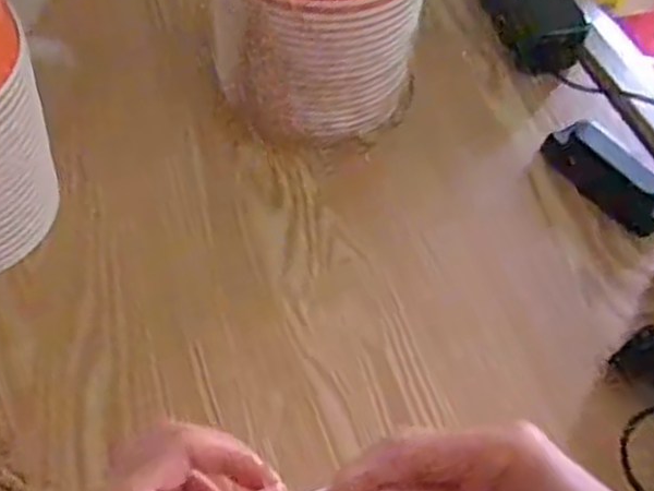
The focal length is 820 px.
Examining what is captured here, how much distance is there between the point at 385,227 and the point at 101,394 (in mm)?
251

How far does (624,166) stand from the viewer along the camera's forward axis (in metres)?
0.670

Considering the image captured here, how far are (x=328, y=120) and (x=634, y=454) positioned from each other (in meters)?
0.314

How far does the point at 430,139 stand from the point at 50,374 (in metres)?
0.368

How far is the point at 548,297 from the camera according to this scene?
62.8 centimetres

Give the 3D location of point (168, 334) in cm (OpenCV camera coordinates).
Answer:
(-10.9, 6.1, 55.5)

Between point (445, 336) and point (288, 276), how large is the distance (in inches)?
4.59

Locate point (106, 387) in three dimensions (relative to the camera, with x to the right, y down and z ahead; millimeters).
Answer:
(-145, 94, 527)

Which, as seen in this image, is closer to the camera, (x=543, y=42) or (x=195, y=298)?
(x=195, y=298)

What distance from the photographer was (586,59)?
2.471 ft

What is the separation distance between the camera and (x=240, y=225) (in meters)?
0.611

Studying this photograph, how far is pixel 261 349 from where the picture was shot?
0.563m

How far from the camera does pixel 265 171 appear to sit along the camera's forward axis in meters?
0.648

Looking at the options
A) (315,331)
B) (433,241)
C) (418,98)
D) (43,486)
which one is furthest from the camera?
(418,98)

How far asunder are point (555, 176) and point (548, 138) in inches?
1.44

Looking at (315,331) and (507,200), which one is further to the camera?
(507,200)

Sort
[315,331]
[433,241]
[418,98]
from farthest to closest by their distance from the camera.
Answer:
[418,98] > [433,241] > [315,331]

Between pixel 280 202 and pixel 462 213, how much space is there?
14.6 cm

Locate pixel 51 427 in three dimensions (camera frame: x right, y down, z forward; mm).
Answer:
(-174, 115, 504)

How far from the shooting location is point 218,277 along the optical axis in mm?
584

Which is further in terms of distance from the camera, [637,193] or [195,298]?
[637,193]

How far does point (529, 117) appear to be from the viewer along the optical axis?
0.724 m

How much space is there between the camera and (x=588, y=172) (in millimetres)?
680
